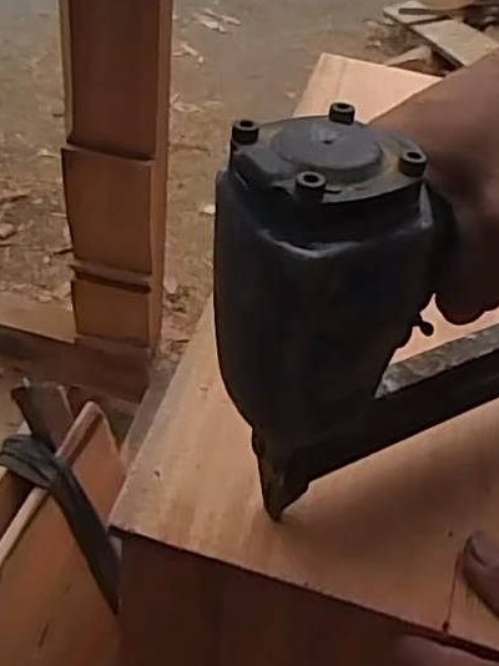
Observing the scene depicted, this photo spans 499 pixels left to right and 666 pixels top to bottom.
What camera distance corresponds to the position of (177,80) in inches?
85.25

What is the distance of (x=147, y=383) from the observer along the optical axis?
113.0 cm

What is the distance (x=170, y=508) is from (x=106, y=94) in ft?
2.013

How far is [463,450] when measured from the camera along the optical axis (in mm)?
382

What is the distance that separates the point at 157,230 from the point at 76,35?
10.36 inches

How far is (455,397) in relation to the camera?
0.348m

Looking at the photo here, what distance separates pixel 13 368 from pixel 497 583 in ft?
3.331

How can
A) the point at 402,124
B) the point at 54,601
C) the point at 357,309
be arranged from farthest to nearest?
1. the point at 54,601
2. the point at 402,124
3. the point at 357,309

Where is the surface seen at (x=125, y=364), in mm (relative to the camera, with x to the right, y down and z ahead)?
(-182, 42, 1127)

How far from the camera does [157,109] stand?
855 millimetres

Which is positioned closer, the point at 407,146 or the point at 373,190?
the point at 373,190

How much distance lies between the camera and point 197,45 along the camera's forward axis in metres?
2.387

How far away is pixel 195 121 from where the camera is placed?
6.618 feet

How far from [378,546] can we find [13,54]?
219.5 cm

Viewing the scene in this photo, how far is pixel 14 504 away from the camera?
0.656 meters

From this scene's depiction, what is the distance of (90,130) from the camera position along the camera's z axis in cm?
85.5

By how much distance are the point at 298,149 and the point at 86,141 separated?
2.327ft

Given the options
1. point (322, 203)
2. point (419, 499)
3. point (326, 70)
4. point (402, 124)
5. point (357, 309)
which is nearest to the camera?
point (322, 203)

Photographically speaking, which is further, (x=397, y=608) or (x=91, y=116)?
(x=91, y=116)

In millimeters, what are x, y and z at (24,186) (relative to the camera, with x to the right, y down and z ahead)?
(-516, -340, 1724)

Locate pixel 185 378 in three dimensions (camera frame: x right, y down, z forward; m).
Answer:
(-0.032, 0.021, 0.384)

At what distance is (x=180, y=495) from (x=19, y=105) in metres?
1.853

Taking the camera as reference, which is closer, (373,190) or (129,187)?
(373,190)
